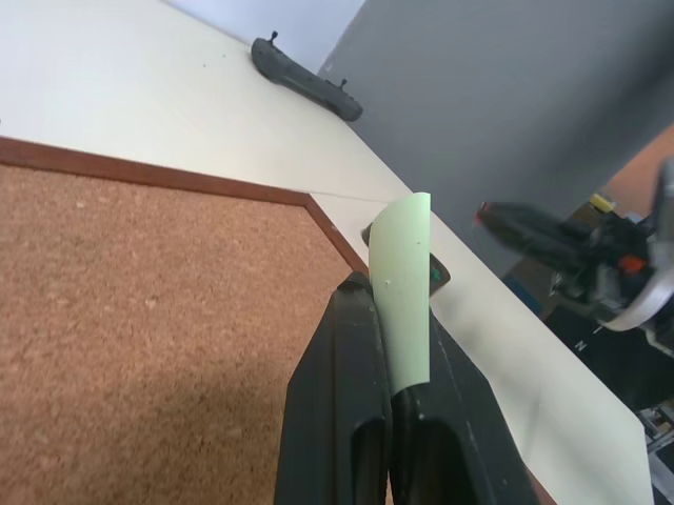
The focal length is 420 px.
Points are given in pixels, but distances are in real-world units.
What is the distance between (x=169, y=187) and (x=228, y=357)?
0.390 feet

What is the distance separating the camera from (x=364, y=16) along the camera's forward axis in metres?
0.810

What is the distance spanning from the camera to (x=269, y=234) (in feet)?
0.891

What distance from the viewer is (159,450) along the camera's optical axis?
129 mm

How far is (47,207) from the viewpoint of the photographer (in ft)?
0.570

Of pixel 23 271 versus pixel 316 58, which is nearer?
pixel 23 271

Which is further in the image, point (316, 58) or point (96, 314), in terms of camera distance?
point (316, 58)

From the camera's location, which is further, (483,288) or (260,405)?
(483,288)

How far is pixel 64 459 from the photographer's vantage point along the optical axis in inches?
4.43

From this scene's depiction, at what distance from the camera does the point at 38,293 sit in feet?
0.468

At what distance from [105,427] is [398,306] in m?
0.106

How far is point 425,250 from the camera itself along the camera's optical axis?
0.077 m

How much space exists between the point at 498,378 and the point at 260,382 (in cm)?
26.2

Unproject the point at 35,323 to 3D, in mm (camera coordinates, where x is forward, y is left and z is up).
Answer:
(134, 101, -23)

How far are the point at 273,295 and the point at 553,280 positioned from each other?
190 mm

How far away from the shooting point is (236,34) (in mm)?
671

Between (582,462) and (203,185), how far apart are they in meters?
0.375

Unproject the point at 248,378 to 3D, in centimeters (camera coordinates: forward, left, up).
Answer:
(17.2, 3.8, -5.2)

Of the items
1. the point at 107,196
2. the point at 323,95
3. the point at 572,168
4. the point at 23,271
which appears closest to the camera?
the point at 23,271

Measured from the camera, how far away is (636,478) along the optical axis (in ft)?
1.284

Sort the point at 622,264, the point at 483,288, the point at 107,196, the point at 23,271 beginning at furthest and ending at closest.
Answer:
the point at 483,288, the point at 622,264, the point at 107,196, the point at 23,271

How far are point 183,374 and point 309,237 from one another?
0.539ft

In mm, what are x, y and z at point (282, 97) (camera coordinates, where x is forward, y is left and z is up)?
(591, 80, 225)
